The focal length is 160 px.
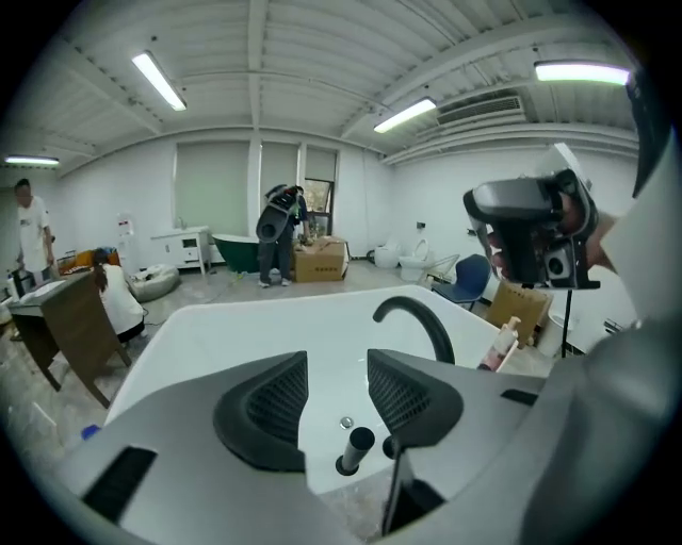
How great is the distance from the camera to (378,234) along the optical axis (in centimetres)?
395.7

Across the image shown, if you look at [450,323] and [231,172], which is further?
[231,172]

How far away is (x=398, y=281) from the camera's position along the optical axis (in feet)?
9.083

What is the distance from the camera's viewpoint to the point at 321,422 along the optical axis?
56.1 cm

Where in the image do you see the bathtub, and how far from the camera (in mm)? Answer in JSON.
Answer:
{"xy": [212, 318], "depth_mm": 613}

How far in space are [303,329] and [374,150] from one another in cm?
390.7

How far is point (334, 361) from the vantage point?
86.0cm

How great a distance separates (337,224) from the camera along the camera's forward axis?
353.2 cm

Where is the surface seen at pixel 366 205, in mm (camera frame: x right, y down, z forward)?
(724, -1653, 3611)

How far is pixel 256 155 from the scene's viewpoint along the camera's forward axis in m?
2.440

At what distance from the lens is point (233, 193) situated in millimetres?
2548

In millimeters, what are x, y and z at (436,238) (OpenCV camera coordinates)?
(1939, -698, 2757)

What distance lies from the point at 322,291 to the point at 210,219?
2.563m

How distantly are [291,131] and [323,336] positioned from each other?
3.657 metres

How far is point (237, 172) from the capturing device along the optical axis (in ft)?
8.007

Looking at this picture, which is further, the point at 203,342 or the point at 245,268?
the point at 245,268

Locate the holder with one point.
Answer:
(346, 468)

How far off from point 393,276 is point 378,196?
2045 millimetres

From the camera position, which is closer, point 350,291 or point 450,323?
point 450,323
